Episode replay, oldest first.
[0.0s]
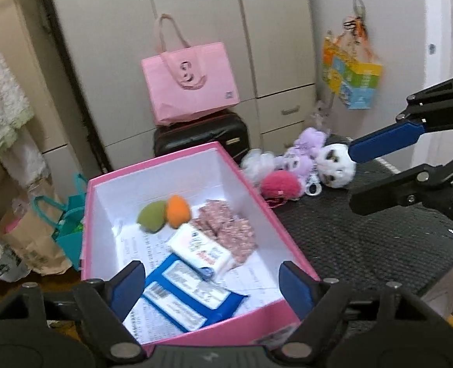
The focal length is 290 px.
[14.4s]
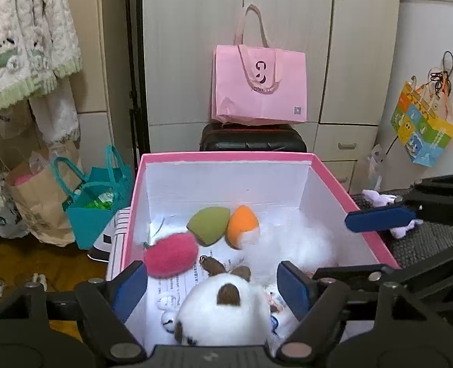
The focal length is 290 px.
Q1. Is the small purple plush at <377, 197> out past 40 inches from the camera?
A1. no

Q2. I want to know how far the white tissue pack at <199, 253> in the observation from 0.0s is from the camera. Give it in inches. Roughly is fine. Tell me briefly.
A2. 14 inches from the camera.

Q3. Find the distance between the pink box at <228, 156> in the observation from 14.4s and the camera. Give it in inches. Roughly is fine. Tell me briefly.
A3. Estimated at 13 inches.

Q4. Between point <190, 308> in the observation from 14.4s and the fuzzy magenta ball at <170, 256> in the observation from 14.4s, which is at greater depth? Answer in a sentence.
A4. The fuzzy magenta ball at <170, 256> in the observation from 14.4s is deeper.

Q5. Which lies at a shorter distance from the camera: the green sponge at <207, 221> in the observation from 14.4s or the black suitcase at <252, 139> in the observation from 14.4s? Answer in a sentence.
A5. The green sponge is closer.

